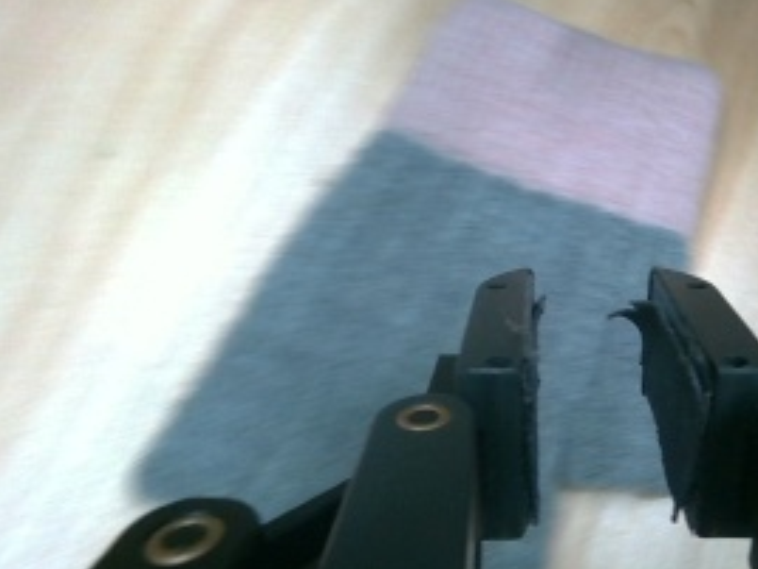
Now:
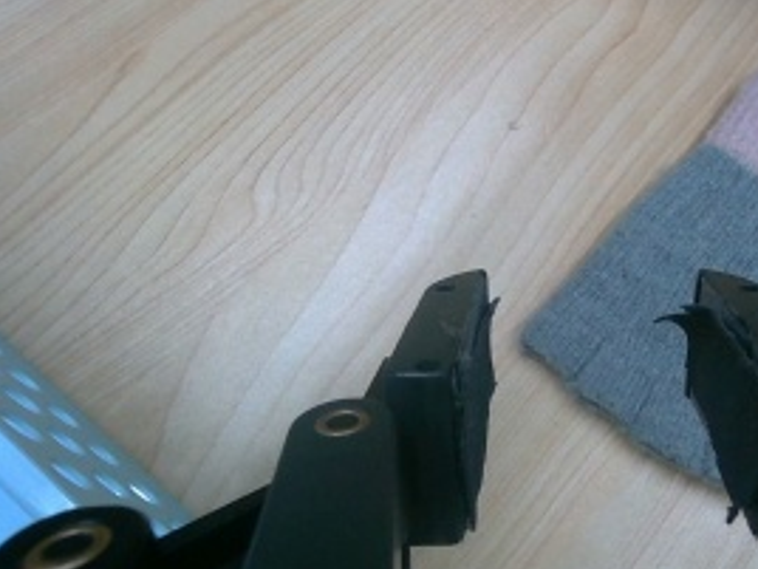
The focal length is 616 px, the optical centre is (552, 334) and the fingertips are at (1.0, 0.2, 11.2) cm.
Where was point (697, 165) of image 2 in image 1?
[371, 164]
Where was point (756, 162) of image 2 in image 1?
[455, 144]
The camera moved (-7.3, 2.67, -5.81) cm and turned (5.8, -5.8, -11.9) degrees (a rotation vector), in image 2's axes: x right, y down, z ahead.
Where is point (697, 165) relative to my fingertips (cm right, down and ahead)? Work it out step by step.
In image 1: (371, 164)
Lens distortion: small
With the camera's turn undone = (371, 164) rotated by (-5.8, 5.8, 11.9) degrees = (471, 206)
Shift in x = 471 − 697 = -226 px
Pixels from centre = 471 − 552 = -81 px
Depth = (focal length × move right − pixels from centre × move ahead) ÷ shift = (616 × (-7.3) − (-81) × (-5.81)) ÷ (-226) = (-4496.8 − 470.61) ÷ (-226) = -4967.41 ÷ (-226) = 22.0 cm
Right of the camera = (x − centre x) × depth ÷ focal length = (697 − 552) × 22.0 ÷ 616 = 5.2 cm
Down from the camera = (y − centre y) × depth ÷ focal length = (165 − 334) × 22.0 ÷ 616 = -6.0 cm
From the fingertips = (right, down, depth) − fingertips = (5.2, -6.0, 22.0) − (1.0, 0.2, 11.2) = (4.2, -6.2, 10.8) cm
Would the fingertips close on that exact spot? no
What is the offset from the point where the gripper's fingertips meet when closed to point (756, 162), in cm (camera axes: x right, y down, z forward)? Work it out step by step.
In image 1: (455, 144)
Lens distortion: small
With the camera's turn undone = (455, 144) rotated by (-5.8, 5.8, 11.9) degrees = (553, 202)
Shift in x = 553 − 756 = -203 px
Pixels from centre = 553 − 552 = 1 px
Depth = (focal length × move right − pixels from centre × move ahead) ÷ shift = (616 × (-7.3) − 1 × (-5.81)) ÷ (-203) = (-4496.8 − (-5.81)) ÷ (-203) = -4490.99 ÷ (-203) = 22.1 cm
Right of the camera = (x − centre x) × depth ÷ focal length = (756 − 552) × 22.1 ÷ 616 = 7.3 cm
Down from the camera = (y − centre y) × depth ÷ focal length = (162 − 334) × 22.1 ÷ 616 = -6.2 cm
From the fingertips = (right, down, depth) − fingertips = (7.3, -6.2, 22.1) − (1.0, 0.2, 11.2) = (6.3, -6.4, 10.9) cm
Would the fingertips close on that exact spot? no
